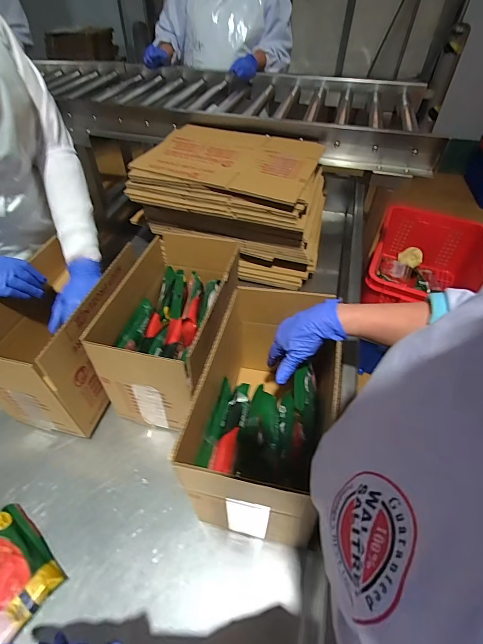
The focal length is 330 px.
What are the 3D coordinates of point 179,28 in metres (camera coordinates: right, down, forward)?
(-0.256, -1.237, 1.227)

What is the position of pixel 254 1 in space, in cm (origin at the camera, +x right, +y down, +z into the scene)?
(5.4, -125.3, 114.4)

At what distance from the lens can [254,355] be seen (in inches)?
27.04

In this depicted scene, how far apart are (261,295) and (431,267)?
1263mm

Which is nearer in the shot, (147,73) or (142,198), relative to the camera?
(142,198)

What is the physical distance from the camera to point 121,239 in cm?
98.8

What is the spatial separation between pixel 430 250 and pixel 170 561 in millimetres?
1467

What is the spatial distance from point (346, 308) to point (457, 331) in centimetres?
21.1

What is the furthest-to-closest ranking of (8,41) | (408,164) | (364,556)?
(408,164), (8,41), (364,556)

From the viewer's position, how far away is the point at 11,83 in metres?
0.428

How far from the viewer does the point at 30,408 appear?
55.7 centimetres

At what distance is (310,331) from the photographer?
471 mm

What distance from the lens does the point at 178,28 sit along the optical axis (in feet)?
4.038

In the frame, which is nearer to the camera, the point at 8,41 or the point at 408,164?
the point at 8,41

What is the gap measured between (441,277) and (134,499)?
1.476 meters

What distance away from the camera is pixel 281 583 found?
1.661 ft

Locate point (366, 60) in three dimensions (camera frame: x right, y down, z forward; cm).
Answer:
(88.1, -184.6, 217.9)

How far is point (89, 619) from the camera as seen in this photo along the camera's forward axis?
1.563 feet

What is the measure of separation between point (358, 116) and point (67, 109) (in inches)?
42.81

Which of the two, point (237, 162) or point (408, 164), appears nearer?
point (237, 162)

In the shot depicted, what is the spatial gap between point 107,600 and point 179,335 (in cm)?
37.1

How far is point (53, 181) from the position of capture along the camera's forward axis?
1.800 ft

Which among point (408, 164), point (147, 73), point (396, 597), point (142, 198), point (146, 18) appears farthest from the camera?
point (146, 18)
